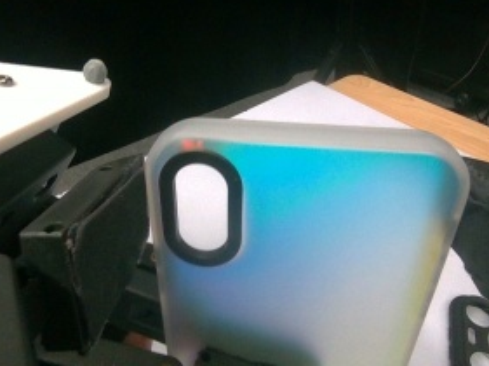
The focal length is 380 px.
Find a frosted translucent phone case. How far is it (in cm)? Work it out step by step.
Position in the image: (310, 291)
Opposite edges: (154, 242), (449, 242)
Size in pixels = 449 - 154 = 295 px
Physical size ≈ 6.2 cm
Distance from the camera = focal length × physical size / size in pixels = 380 × 6.2 / 295 = 8.0 cm
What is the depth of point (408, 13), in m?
1.36
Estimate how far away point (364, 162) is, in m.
0.07
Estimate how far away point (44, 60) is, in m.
0.93
